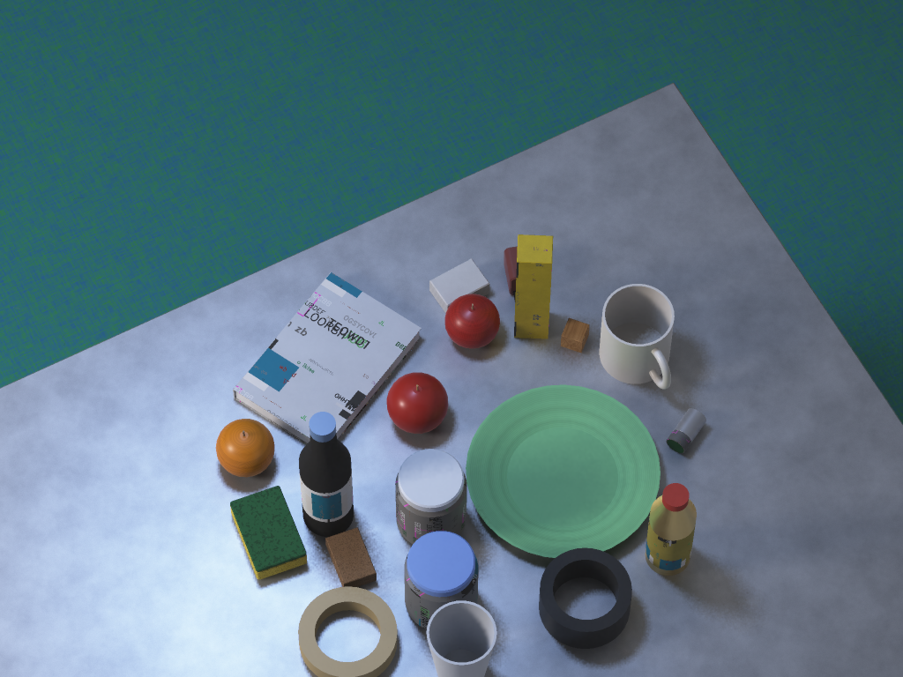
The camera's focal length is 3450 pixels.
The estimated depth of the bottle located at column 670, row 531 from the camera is 3.93 m.
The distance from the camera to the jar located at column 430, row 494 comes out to 3.95 m.
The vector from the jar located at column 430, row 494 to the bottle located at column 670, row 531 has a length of 0.28 m.
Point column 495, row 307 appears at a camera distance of 4.15 m.
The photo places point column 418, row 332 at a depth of 4.16 m.
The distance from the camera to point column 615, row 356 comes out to 4.10 m.
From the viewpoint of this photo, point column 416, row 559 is 3.91 m away.
